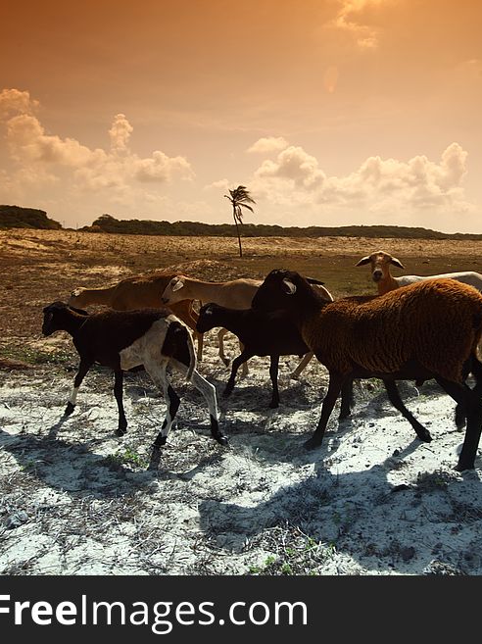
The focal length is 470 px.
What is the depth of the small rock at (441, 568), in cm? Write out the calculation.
Opposite edges: (423, 570), (465, 572)
Real span ~ 37.4 cm
Apparent span = sqrt((465 - 423)**2 + (572 - 570)**2) = 42 px
Depth = focal length * real span / apparent span = 470 * 37.4 / 42 = 418.5 cm
